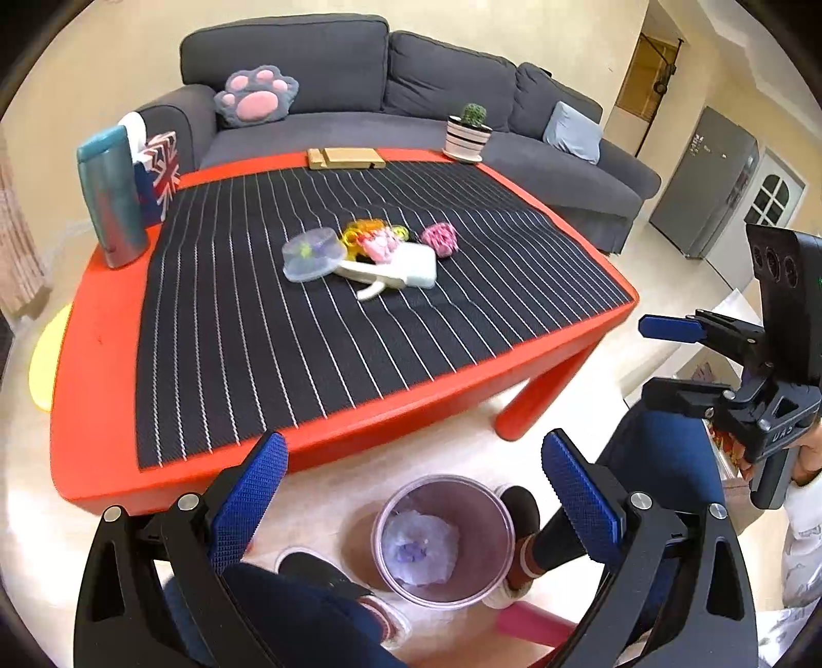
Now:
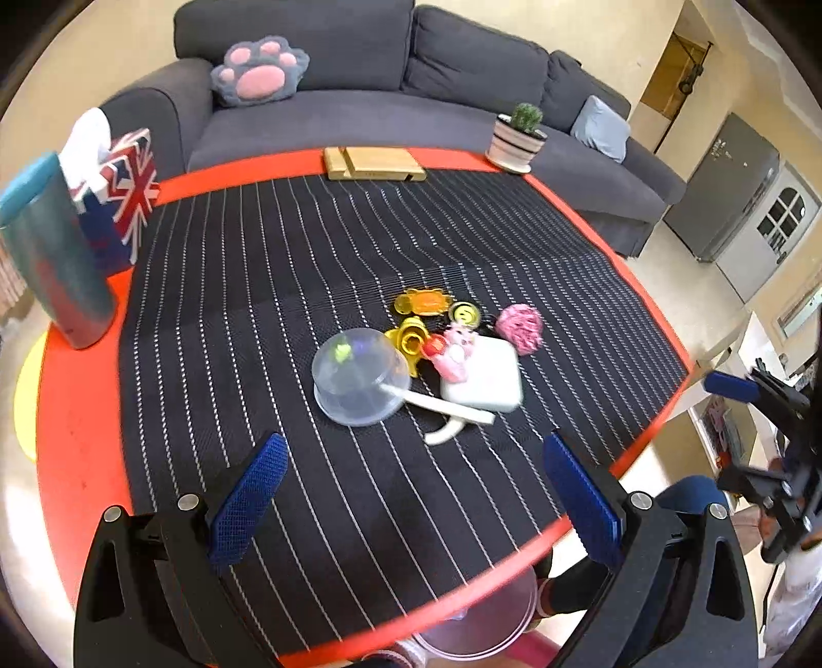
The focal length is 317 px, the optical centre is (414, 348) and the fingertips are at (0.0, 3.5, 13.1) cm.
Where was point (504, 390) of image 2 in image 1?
[422, 270]
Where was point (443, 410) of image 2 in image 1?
[368, 272]
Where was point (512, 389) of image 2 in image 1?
[429, 270]
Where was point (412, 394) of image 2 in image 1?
[345, 262]
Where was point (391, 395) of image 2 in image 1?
[329, 262]
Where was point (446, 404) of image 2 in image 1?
[371, 269]
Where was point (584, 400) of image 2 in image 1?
[505, 293]
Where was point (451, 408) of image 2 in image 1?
[374, 270]
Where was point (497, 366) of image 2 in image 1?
[417, 257]
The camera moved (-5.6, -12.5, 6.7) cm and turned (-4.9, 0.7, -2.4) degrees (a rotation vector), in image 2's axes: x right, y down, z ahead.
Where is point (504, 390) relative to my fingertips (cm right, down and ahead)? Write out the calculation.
Match in image 1: (422, 270)
Lens distortion: small
With the camera's turn undone = (422, 270) rotated by (4.9, -0.7, 2.4) degrees = (422, 241)
Shift in y = 241 - 390 = -149 px
Pixels from centre = 241 - 348 = -107 px
Depth = (focal length * move down - pixels from centre * move ahead) / shift = (317 * (-12.5) - (-107) * 6.7) / (-149) = (-3962.5 - (-716.9)) / (-149) = -3245.6 / (-149) = 21.8 cm
Right of the camera ≈ 6.4 cm
Down from the camera ≈ 3.0 cm
Offset = (right, down, depth) - fingertips = (6.4, 3.0, 21.8) - (0.0, 3.5, 13.1) = (6.4, -0.5, 8.7) cm
Between the fingers? no
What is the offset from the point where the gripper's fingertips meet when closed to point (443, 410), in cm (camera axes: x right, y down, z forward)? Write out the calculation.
Match in image 1: (368, 272)
Lens distortion: small
With the camera's turn undone = (368, 272) rotated by (4.9, -0.7, 2.4) degrees = (367, 240)
Shift in y = 240 - 410 = -170 px
Pixels from centre = 240 - 348 = -108 px
Depth = (focal length * move down - pixels from centre * move ahead) / shift = (317 * (-12.5) - (-108) * 6.7) / (-170) = (-3962.5 - (-723.6)) / (-170) = -3238.9 / (-170) = 19.1 cm
Right of the camera = (x - centre x) * depth / focal length = (443 - 414) * 19.1 / 317 = 1.7 cm
Down from the camera = (y - centre y) * depth / focal length = (410 - 348) * 19.1 / 317 = 3.7 cm
Offset = (right, down, depth) - fingertips = (1.7, 3.7, 19.1) - (0.0, 3.5, 13.1) = (1.7, 0.2, 6.0) cm
Between the fingers? no
